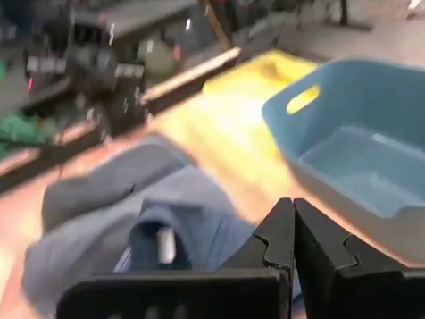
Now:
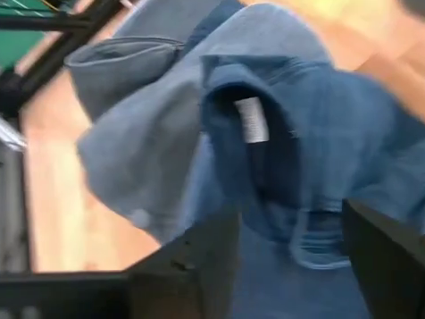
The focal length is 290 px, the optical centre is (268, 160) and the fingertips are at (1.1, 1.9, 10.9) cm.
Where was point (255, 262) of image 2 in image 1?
out of view
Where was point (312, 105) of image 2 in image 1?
[209, 241]
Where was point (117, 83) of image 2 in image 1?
[78, 205]
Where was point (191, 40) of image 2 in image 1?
[145, 181]
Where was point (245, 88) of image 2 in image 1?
[164, 225]
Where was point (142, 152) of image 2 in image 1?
[79, 260]
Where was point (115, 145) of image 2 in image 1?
[60, 253]
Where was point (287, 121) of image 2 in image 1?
[188, 250]
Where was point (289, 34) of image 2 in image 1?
[210, 192]
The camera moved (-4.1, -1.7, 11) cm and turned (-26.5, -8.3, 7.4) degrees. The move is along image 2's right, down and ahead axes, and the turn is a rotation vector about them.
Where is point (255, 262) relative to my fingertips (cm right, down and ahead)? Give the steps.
Same point in image 1: out of view, so can't triangulate
Depth by eye ≈ 20.3 cm
Right of the camera = (x - centre x) · depth / focal length = (255 - 268) · 20.3 / 290 = -0.9 cm
Down from the camera = (y - centre y) · depth / focal length = (262 - 160) · 20.3 / 290 = 7.1 cm
From the fingertips = (right, down, depth) - fingertips = (-0.9, 7.1, 20.3) - (1.1, 1.9, 10.9) = (-2.0, 5.2, 9.4) cm
If I closed now, would that point be between the fingertips? no
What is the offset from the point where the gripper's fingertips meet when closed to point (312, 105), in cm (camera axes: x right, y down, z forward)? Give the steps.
Same point in image 1: (209, 241)
Lens distortion: small
Without the rotation = (209, 241) rotated by (26.5, 8.3, -7.4) degrees = (255, 108)
Parallax in x = 255 - 312 = -57 px
Pixels from centre = 255 - 268 = -13 px
Depth = (focal length · move right - pixels from centre · move ahead) / parallax = (290 · (-4.1) - (-13) · 11) / (-57) = (-1189 - (-143)) / (-57) = -1046 / (-57) = 18.4 cm
Right of the camera = (x - centre x) · depth / focal length = (312 - 268) · 18.4 / 290 = 2.8 cm
Down from the camera = (y - centre y) · depth / focal length = (105 - 160) · 18.4 / 290 = -3.5 cm
From the fingertips = (right, down, depth) - fingertips = (2.8, -3.5, 18.4) - (1.1, 1.9, 10.9) = (1.7, -5.4, 7.5) cm
If I closed now, would that point be between the fingertips? no
